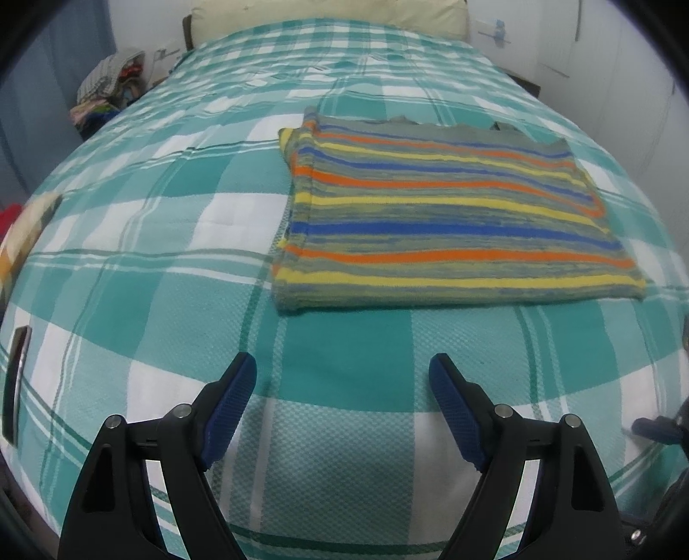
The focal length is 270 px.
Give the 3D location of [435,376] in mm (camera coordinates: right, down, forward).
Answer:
(43, 41, 110)

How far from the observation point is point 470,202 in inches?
7.98

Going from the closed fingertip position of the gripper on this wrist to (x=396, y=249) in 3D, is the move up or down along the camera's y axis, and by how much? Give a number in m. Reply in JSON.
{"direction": "up", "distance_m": 0.060}

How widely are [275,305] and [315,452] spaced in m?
0.09

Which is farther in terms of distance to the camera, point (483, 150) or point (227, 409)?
point (483, 150)

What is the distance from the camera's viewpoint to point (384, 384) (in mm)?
130

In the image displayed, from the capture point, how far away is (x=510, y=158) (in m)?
0.25

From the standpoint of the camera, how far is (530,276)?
16.1cm

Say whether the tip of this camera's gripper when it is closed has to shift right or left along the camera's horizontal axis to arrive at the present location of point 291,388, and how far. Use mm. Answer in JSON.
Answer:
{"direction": "left", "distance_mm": 25}

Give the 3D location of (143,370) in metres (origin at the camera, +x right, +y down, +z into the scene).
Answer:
(-0.127, 0.055, 0.132)

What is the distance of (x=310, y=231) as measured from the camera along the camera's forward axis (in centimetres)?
18.8

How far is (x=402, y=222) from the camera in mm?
191

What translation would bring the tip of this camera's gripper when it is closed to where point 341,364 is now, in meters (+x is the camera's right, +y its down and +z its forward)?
(0.001, 0.007, 0.007)

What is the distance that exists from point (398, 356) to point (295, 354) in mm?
56

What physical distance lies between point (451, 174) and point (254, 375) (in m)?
0.24

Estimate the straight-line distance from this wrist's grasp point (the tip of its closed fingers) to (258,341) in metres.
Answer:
0.05

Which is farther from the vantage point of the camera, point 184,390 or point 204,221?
point 204,221

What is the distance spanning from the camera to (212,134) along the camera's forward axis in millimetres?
309

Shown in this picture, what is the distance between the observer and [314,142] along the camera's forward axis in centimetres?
23.6

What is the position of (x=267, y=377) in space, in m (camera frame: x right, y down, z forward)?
(-0.039, 0.049, 0.133)

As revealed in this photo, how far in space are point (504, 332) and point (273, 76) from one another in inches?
31.07

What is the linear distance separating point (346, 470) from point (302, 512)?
0.105 ft

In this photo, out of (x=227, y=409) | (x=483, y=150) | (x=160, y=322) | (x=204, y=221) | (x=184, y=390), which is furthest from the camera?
(x=483, y=150)

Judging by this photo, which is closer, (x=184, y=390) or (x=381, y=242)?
(x=184, y=390)

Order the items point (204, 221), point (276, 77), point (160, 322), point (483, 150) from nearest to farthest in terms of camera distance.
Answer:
1. point (160, 322)
2. point (204, 221)
3. point (483, 150)
4. point (276, 77)

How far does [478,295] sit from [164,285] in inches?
8.65

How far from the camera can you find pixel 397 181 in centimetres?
21.8
